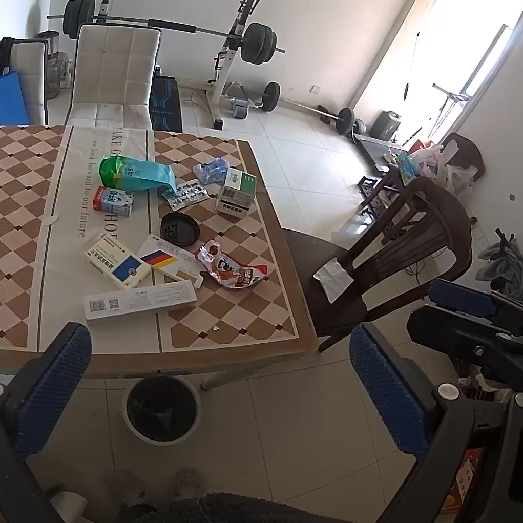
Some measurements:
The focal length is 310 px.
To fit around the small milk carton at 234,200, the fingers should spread 2.9 inches.
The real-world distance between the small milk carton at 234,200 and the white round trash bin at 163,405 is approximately 30.2 inches.
